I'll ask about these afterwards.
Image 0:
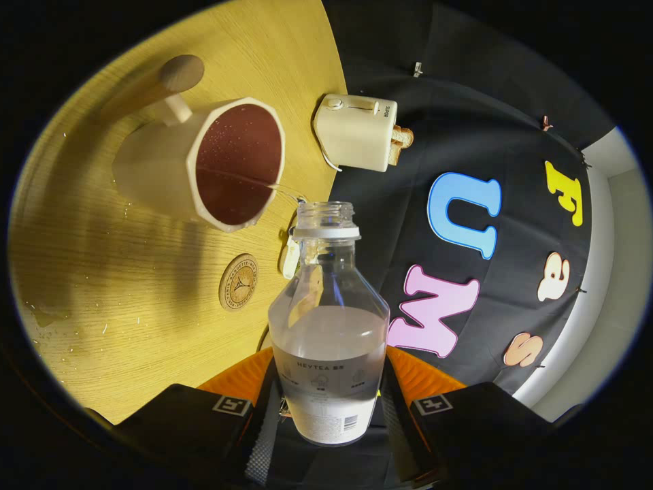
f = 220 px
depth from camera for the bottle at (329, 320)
The bottle at (329, 320) has a depth from the camera of 0.091 m.
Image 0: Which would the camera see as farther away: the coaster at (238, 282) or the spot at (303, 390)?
Given the coaster at (238, 282) and the spot at (303, 390), the farther one from the lens is the coaster at (238, 282).
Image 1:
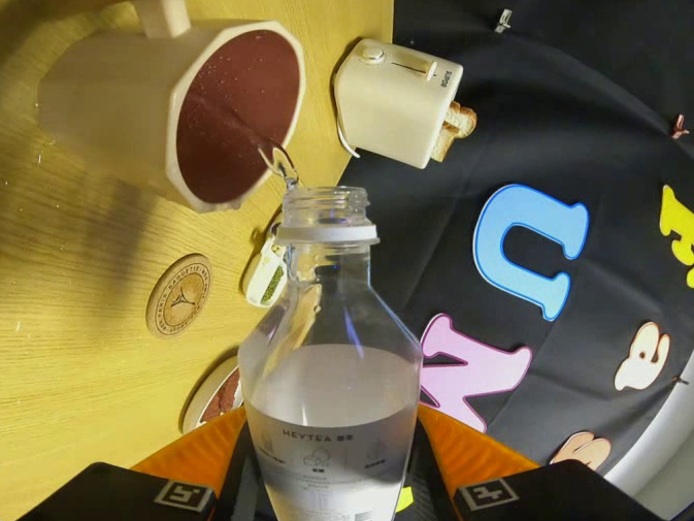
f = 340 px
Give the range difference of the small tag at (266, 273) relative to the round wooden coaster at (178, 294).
The depth of the small tag at (266, 273) minus the depth of the round wooden coaster at (178, 294) comes out to 0.153 m.
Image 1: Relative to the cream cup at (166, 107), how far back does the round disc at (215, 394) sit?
Behind the cream cup at (166, 107), at a greater camera distance, sits the round disc at (215, 394), by 0.294 m.
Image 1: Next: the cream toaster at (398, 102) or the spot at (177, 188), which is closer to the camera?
When the cream toaster at (398, 102) and the spot at (177, 188) are compared by distance to the camera, the closer is the spot at (177, 188).
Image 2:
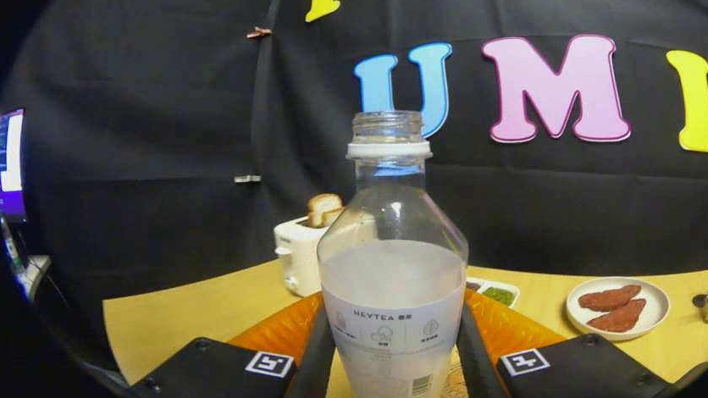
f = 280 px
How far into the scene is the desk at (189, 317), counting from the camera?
The desk at (189, 317) lies at roughly 0.468 m from the camera.
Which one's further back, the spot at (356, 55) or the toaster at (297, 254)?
Between the spot at (356, 55) and the toaster at (297, 254), the object deeper in the scene is the spot at (356, 55).
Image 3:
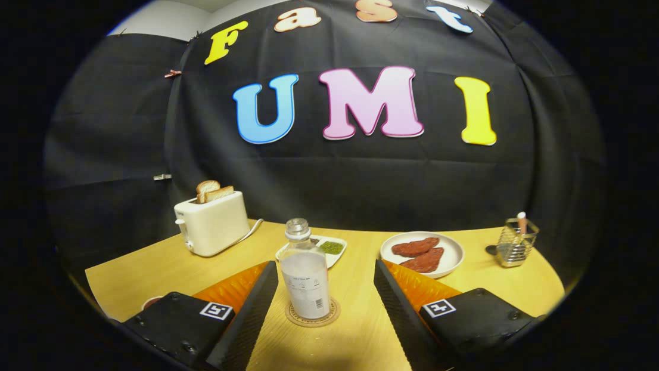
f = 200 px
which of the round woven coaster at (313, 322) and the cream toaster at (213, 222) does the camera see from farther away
Given the round woven coaster at (313, 322) and the cream toaster at (213, 222), the farther one from the lens is the cream toaster.
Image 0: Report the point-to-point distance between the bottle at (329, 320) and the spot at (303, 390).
The spot at (303, 390) lies at a distance from the bottle at (329, 320) of about 0.049 m.
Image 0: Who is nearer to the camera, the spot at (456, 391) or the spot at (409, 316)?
Of the spot at (456, 391) and the spot at (409, 316), the lower depth value goes to the spot at (456, 391).
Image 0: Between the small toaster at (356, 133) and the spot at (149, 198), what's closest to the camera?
Comparing how far the small toaster at (356, 133) and the spot at (149, 198) are from the camera, the nearer is the spot at (149, 198).
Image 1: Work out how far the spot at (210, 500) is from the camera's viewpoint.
Seen from the camera, the spot at (210, 500) lies at a depth of 0.060 m.
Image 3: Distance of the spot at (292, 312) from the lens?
The z-distance from the camera to the spot at (292, 312) is 0.232 m.
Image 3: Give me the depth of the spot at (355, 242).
Measured from the camera, the spot at (355, 242) is 0.480 m away.
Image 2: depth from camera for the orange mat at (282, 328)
The camera sees the orange mat at (282, 328) at a depth of 0.108 m.
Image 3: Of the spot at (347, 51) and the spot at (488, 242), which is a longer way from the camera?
Depth comparison of the spot at (347, 51) and the spot at (488, 242): the farther is the spot at (347, 51).
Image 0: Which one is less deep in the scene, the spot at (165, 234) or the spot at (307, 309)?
Comparing the spot at (165, 234) with the spot at (307, 309), the nearer to the camera is the spot at (307, 309).
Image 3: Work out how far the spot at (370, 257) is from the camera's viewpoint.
Looking through the camera, the spot at (370, 257) is about 0.378 m away.
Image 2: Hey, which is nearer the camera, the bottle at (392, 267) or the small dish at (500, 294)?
Between the bottle at (392, 267) and the small dish at (500, 294), the lens is nearest to the bottle.
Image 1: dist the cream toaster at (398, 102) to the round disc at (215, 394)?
Going straight from the cream toaster at (398, 102) to the round disc at (215, 394) covers 0.489 m.
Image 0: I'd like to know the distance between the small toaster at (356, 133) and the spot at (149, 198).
Going straight from the small toaster at (356, 133) to the spot at (149, 198) covers 0.404 m.
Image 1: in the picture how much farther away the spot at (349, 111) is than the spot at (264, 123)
Along the depth axis, the spot at (349, 111) lies beyond the spot at (264, 123) by 0.327 m.
